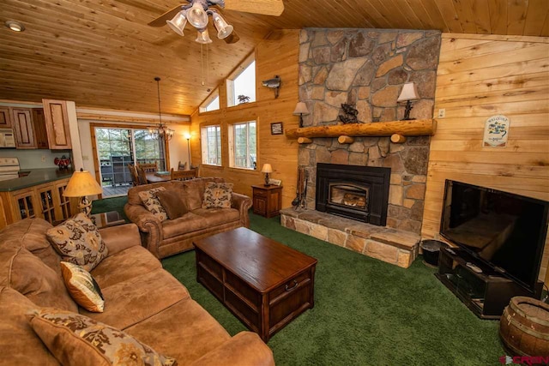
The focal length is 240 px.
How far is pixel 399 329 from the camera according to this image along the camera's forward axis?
188 centimetres

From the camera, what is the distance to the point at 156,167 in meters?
6.61

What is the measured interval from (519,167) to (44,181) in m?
5.70

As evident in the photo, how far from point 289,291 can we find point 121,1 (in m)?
4.37

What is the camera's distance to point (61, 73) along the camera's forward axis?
4.50 metres

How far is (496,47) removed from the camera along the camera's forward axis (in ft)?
8.08

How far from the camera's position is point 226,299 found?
207 centimetres

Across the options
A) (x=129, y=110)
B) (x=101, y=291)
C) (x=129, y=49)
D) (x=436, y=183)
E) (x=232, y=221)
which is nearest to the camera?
(x=101, y=291)

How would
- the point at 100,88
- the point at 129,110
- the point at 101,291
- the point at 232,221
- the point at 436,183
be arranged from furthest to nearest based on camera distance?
the point at 129,110 → the point at 100,88 → the point at 232,221 → the point at 436,183 → the point at 101,291

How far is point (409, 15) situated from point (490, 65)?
101cm

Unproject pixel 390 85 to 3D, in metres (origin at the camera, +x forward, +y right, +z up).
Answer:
(3.27, 1.59, 1.34)

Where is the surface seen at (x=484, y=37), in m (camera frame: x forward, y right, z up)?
(2.52, 2.22, 1.54)

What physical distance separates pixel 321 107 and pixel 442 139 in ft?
6.16

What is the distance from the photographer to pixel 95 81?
5000mm

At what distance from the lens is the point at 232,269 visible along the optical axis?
1.90m

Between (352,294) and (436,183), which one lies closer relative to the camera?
(352,294)

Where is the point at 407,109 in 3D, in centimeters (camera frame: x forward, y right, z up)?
(302, 169, 93)

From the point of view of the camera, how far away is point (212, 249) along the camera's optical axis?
88.0 inches

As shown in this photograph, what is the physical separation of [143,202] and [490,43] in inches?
172

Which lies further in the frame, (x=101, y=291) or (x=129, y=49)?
(x=129, y=49)

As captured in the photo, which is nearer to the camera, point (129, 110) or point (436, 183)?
point (436, 183)

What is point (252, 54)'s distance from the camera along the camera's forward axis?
17.6 ft

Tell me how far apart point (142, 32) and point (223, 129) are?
269cm
